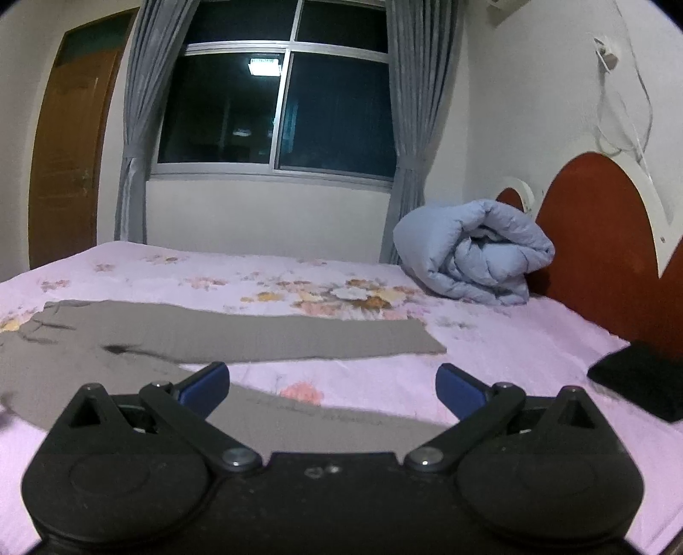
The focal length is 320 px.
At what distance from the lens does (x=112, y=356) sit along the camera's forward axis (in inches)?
15.15

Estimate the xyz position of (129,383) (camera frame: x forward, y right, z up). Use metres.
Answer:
(0.341, -0.271, -0.121)

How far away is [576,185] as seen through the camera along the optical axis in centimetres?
80.9

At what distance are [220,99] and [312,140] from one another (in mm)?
677

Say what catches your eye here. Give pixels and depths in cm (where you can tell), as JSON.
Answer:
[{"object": "quilt", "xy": [474, 252], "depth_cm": 90.9}, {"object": "black folded garment", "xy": [640, 380]}, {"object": "bed", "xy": [491, 350], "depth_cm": 59.7}, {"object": "pants", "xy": [256, 337], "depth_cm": 53.8}, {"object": "red-brown headboard", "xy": [598, 239], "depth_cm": 72.7}]

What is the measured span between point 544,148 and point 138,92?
2.20 m

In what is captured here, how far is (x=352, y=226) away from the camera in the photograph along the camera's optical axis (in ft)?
6.15

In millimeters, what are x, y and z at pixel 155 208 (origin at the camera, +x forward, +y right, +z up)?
(1702, -1130, 522)

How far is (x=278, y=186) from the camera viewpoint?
177.0 cm

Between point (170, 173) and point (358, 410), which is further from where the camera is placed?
point (170, 173)

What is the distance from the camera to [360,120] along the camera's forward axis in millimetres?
1777

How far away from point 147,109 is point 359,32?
4.771 feet

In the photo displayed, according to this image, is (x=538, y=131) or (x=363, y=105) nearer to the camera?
(x=538, y=131)

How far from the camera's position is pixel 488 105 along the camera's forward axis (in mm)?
1466

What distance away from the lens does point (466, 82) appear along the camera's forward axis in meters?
1.67

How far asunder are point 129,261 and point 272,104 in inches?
50.98

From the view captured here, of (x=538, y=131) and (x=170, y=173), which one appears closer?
(x=538, y=131)

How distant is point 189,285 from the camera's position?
81.2 centimetres
